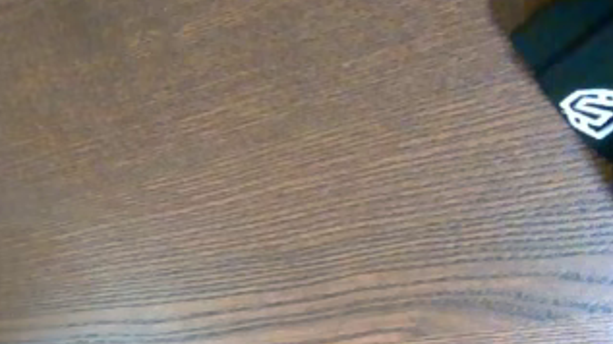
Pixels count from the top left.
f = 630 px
For this image, determine the depth of the point at (161, 269). Answer in cm. Tell me briefly.
Roughly 27.1 centimetres from the viewpoint.
camera to the point at (399, 45) distance pls
Answer in cm. Answer in a sentence.
I'd say 22.9 centimetres.
Checking: how far is the point at (554, 161) from my camera right now, in cm? Tell me briefly.
22.9 centimetres or so.
Now find how far the point at (490, 232) is from the point at (161, 269). Answer in cm. Tell me briefly.
Estimated: 13.2 centimetres.
How much farther away does the point at (173, 294) sit than the point at (507, 120), in cm? Answer in a sentence.
It's 4.4 centimetres deeper.
